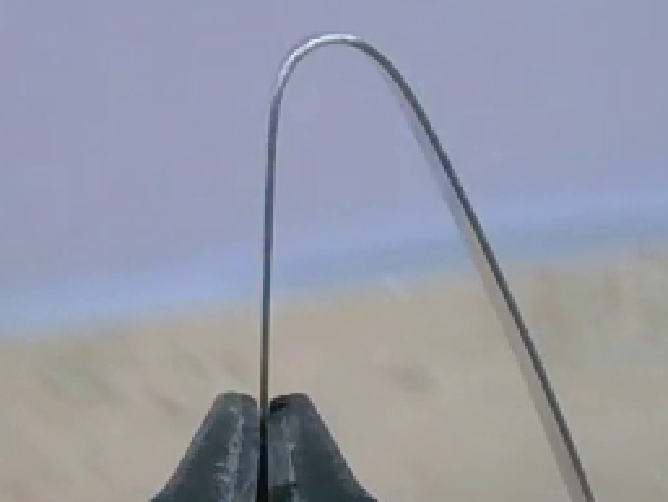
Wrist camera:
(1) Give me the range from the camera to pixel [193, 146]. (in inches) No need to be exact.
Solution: Pixel [193, 146] appears at a camera distance of 25 in.
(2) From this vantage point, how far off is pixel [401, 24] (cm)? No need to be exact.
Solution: The distance from the camera to pixel [401, 24] is 58 cm.
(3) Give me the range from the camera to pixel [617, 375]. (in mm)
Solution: From where the picture was taken, pixel [617, 375] is about 581 mm away.
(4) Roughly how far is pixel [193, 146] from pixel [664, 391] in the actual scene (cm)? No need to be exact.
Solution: The distance separating pixel [193, 146] and pixel [664, 391] is roughly 28 cm.
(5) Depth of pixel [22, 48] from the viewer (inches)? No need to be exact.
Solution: Pixel [22, 48] lies at roughly 23 in from the camera.
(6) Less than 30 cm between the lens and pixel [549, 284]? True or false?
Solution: False.
